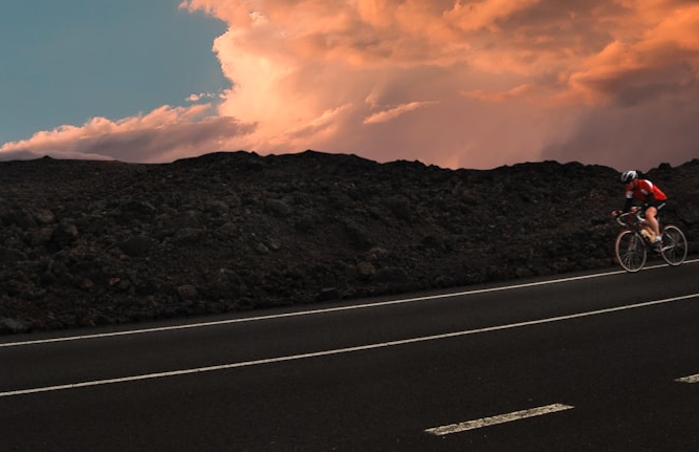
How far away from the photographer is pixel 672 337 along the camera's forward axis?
1096 cm

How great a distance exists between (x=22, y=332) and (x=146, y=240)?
603cm

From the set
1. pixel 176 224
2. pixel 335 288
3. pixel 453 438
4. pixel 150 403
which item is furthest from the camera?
pixel 176 224

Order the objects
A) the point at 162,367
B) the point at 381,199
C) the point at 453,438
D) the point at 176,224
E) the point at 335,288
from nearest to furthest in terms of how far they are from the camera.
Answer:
the point at 453,438, the point at 162,367, the point at 335,288, the point at 176,224, the point at 381,199

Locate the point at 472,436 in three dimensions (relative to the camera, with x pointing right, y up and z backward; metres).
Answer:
(0.91, -1.55, -7.11)

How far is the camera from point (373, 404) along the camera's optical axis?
27.5 ft

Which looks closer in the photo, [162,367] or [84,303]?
[162,367]

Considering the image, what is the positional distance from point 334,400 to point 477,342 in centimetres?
320

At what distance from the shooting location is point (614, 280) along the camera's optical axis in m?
17.0

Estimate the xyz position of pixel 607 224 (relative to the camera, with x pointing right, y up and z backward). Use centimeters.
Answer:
(678, 2, -2500)

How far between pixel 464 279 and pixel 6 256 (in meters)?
9.82

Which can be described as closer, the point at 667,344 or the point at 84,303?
the point at 667,344

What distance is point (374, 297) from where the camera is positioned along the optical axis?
1742cm

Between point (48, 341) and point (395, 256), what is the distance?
9637mm

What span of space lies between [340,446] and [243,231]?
53.0ft

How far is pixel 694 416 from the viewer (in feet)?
24.2

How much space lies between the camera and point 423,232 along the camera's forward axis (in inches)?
1021

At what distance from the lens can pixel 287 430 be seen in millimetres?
7678

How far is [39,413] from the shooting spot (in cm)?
907

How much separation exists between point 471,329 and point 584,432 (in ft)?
17.6

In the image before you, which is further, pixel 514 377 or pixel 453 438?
pixel 514 377

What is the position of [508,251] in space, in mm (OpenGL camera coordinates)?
(3770, -596, -22603)

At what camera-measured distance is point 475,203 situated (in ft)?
94.2
